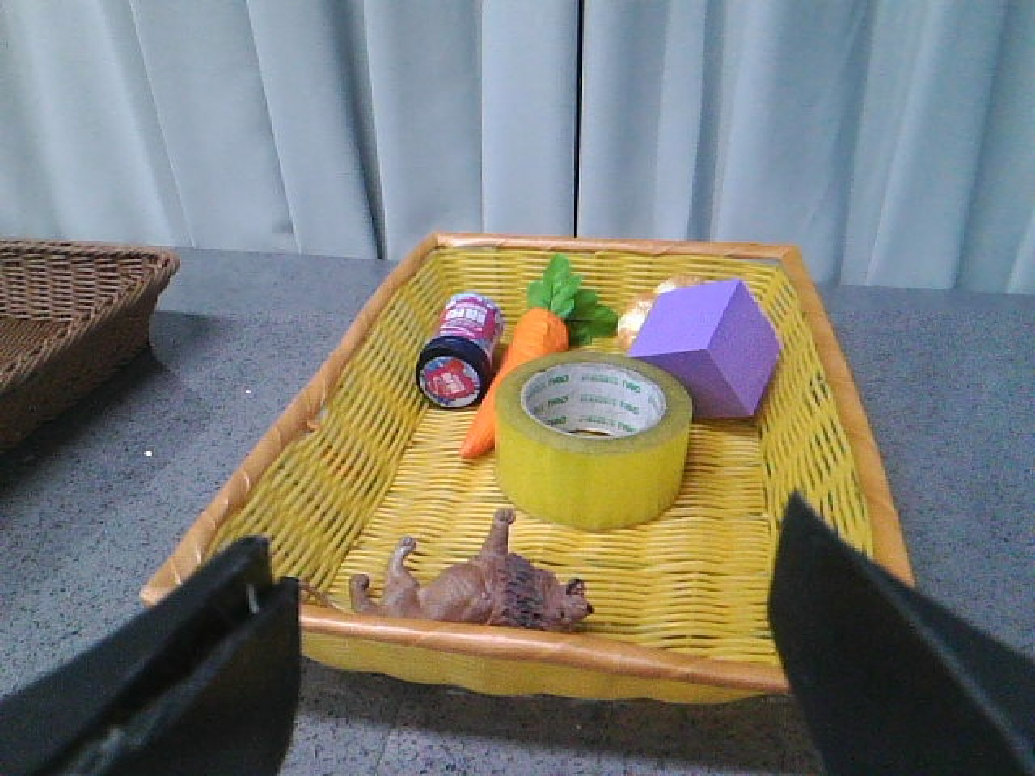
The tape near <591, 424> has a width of 0.10 meters.
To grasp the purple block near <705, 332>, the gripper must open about 0.09 meters.
